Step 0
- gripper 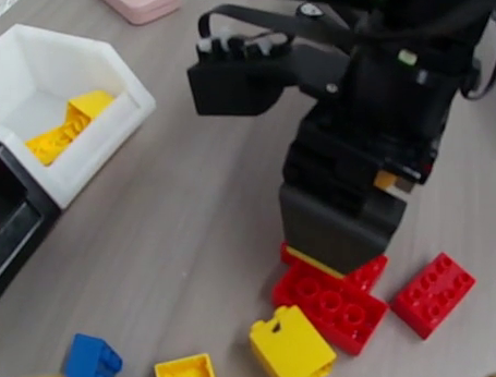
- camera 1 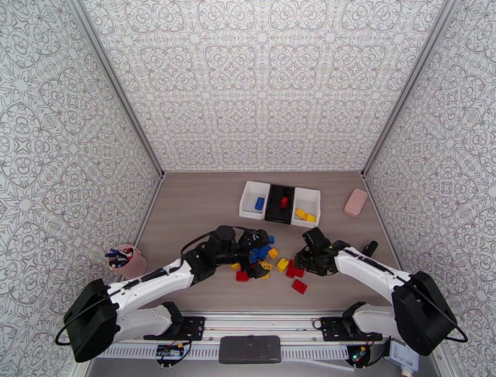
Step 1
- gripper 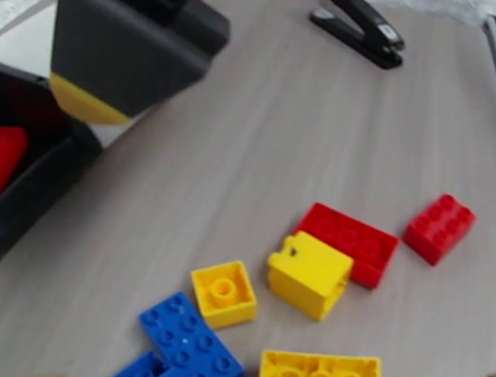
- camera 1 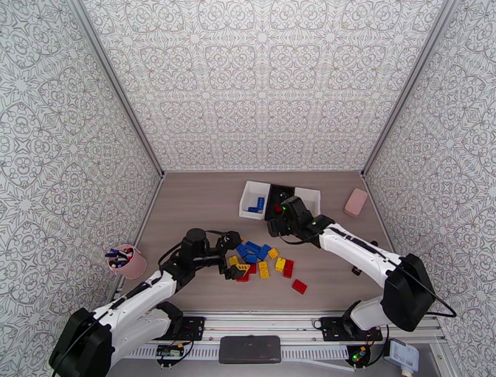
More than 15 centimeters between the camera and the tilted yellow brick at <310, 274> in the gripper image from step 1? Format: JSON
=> {"answer": true}
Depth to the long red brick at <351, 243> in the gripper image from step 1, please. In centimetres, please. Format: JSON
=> {"answer_cm": 28.3}
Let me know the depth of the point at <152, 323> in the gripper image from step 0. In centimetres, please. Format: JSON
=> {"answer_cm": 27.7}
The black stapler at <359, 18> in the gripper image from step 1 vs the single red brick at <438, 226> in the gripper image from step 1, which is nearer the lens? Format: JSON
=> {"answer": "single red brick"}
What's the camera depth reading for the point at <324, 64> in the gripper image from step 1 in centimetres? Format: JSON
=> {"answer_cm": 47.1}
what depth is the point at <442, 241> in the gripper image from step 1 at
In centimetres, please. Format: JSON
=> {"answer_cm": 28.1}
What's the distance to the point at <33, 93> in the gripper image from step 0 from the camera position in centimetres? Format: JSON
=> {"answer_cm": 43.6}
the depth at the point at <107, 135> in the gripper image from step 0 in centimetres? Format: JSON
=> {"answer_cm": 33.6}
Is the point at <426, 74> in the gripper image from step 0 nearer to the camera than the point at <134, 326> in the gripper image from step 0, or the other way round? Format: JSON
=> {"answer": "point at <426, 74> in the gripper image from step 0"}
